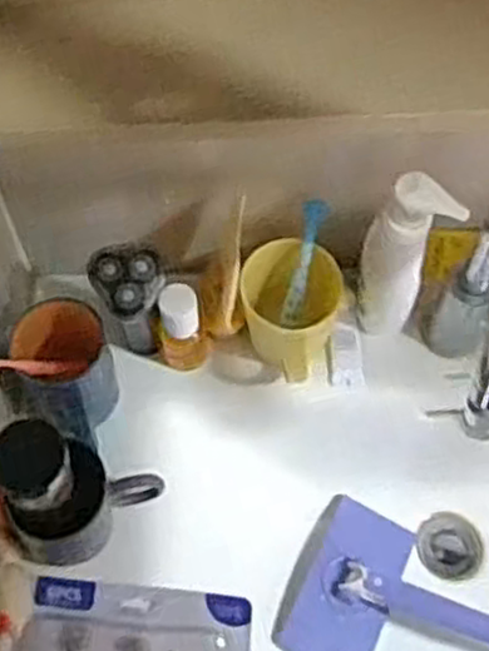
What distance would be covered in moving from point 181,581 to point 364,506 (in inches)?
8.23

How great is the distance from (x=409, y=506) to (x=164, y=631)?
1.000 ft

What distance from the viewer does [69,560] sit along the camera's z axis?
0.758m

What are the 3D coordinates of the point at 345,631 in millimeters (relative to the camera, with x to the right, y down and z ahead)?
(89, 274, 855)

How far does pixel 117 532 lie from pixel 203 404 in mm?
146

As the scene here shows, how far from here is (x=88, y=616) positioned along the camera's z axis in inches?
29.11

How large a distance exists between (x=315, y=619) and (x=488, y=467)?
0.227 metres

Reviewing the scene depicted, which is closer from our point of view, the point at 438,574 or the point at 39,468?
the point at 39,468

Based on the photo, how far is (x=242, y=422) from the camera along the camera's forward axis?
881 mm

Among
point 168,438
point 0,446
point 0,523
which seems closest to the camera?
point 0,446

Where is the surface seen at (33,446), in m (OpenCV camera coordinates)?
(-0.143, 0.081, 0.612)

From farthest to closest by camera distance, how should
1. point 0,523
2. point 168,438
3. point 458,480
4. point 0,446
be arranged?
point 458,480, point 168,438, point 0,523, point 0,446

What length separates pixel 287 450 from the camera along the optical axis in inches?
35.56

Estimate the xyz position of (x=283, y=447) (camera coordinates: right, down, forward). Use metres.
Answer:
(0.037, 0.117, 0.901)

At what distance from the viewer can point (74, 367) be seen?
2.417 feet

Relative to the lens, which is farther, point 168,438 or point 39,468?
point 168,438

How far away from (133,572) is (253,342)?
22.5 cm

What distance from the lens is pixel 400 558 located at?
2.949 ft

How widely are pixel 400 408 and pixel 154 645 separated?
1.126 feet

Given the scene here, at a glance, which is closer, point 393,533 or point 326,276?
point 326,276

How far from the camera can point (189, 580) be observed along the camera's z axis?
32.15 inches

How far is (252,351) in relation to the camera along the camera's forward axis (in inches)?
33.33

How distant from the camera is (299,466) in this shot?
35.73 inches
